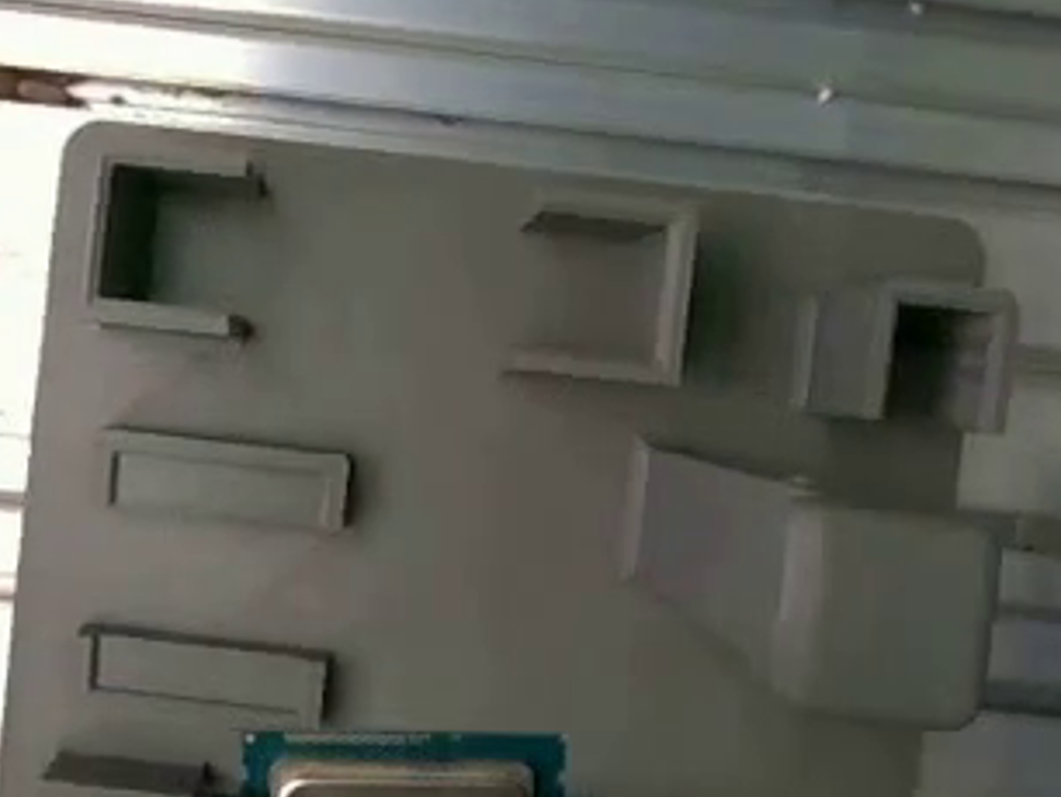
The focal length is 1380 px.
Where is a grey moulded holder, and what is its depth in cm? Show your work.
Location: (917, 348)
Edge pixels: (803, 341), (1010, 362)
Span in pixels = √((1010 − 803)² + (362 − 341)²) = 208 px
Real span ≈ 4.6 cm
Depth = focal length × real span ÷ span in pixels = 1380 × 4.6 ÷ 208 = 30.5 cm
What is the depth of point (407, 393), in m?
0.322
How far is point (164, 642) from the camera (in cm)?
31.8
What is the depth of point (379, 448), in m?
0.322
